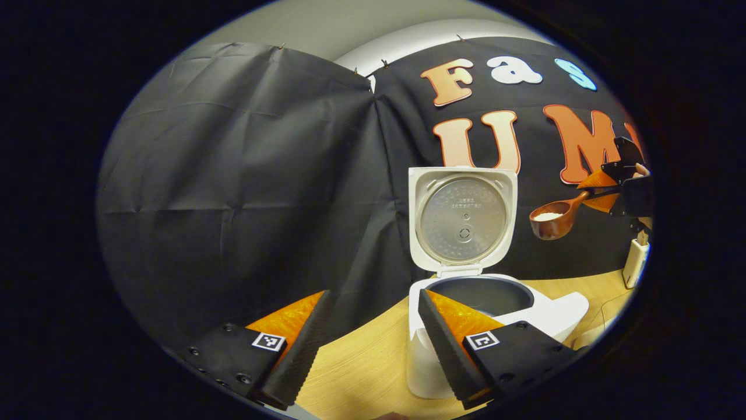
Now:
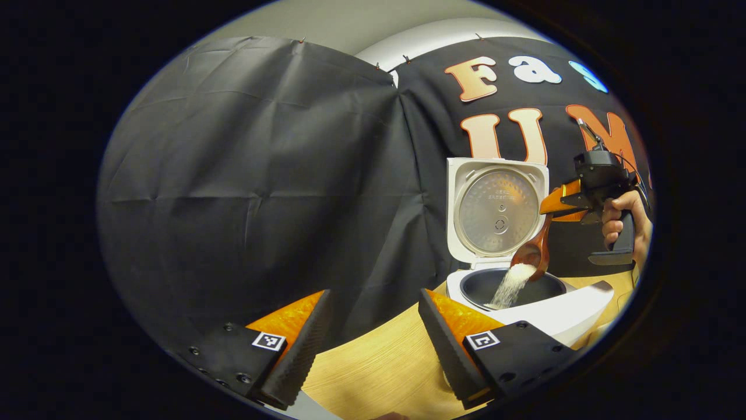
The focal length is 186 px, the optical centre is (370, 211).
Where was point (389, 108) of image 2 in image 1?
[363, 115]
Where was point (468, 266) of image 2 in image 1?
[434, 274]
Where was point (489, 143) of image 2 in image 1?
[461, 148]
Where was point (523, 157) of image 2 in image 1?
[495, 162]
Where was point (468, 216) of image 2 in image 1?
[431, 225]
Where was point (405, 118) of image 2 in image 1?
[380, 124]
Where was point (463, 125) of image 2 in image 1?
[435, 130]
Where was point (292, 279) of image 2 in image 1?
[268, 287]
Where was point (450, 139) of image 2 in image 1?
[423, 145]
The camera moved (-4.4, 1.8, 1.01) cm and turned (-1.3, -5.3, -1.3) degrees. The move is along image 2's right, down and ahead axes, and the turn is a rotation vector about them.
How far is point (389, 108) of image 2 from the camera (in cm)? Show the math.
Same point in image 1: (363, 115)
Lens distortion: too large to triangulate
Depth ≈ 85.6 cm
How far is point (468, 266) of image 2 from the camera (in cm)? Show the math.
Same point in image 1: (434, 274)
Lens distortion: too large to triangulate
Depth ≈ 37.1 cm
